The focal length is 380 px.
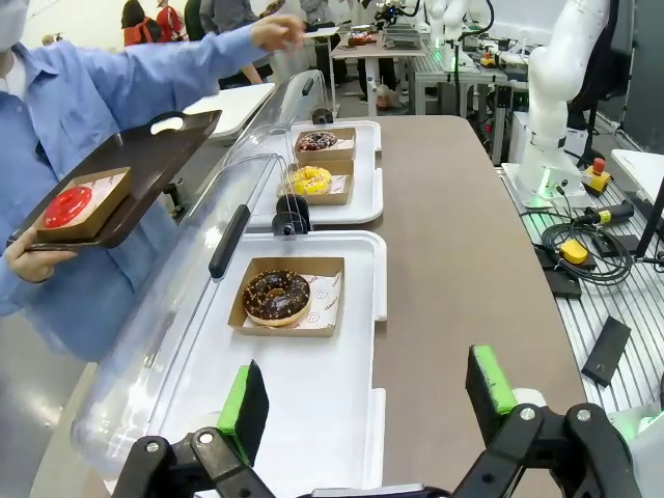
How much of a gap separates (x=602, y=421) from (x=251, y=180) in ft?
1.375

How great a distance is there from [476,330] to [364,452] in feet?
0.715

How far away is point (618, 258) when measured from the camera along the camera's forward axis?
0.701 meters

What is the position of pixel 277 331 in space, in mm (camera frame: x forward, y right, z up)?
(464, -66, -97)

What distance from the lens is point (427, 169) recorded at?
784mm

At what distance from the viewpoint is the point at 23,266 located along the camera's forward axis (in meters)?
0.348

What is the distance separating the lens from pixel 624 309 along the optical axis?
0.603 metres

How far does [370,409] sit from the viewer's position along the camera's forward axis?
14.68 inches

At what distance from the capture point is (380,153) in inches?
33.66

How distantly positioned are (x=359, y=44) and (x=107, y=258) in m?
2.217

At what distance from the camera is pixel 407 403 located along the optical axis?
1.303ft

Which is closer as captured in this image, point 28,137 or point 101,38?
point 28,137

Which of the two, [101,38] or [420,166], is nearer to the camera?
[420,166]

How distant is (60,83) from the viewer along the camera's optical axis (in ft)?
1.491

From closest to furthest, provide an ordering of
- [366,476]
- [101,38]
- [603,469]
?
[603,469] < [366,476] < [101,38]

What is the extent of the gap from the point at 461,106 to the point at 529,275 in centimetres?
205.7

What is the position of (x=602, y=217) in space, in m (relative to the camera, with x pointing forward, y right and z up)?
(0.770, 0.683, 0.092)

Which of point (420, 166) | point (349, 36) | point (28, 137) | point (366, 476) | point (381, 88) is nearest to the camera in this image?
point (366, 476)

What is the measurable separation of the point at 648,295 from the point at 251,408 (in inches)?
34.82

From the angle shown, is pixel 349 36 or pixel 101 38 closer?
pixel 349 36

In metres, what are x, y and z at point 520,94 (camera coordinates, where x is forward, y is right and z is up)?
(2.195, 1.302, 1.088)

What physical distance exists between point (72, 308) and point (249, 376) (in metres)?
0.503

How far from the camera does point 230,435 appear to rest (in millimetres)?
100
